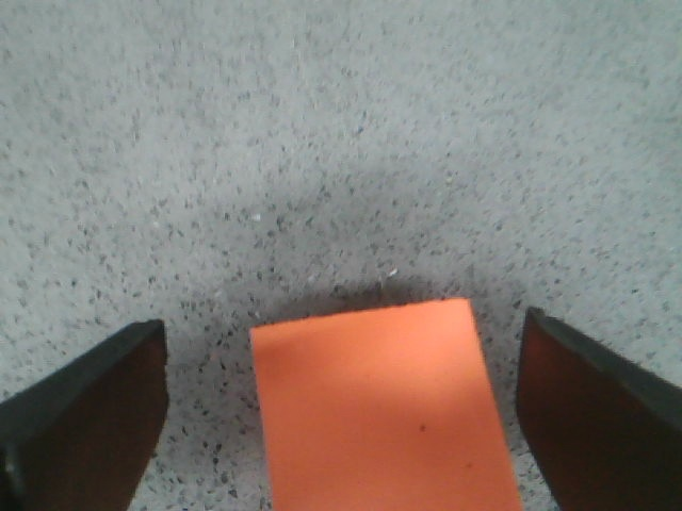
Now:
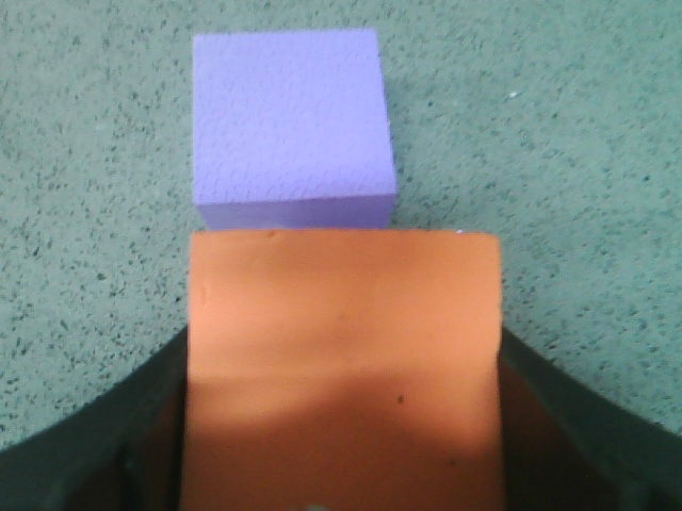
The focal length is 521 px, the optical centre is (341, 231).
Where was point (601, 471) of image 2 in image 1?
on the gripper
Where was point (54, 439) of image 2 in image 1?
on the gripper
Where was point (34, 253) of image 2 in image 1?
out of view
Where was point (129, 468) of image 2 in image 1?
on the gripper
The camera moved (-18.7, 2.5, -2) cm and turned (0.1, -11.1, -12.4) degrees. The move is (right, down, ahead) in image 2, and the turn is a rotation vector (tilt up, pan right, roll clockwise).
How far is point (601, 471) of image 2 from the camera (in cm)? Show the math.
In image 1: it moves with the camera, so can't triangulate
Depth by eye ≈ 6.6 cm
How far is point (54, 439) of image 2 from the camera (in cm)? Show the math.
In image 1: it moves with the camera, so can't triangulate
Depth by eye ≈ 7.0 cm
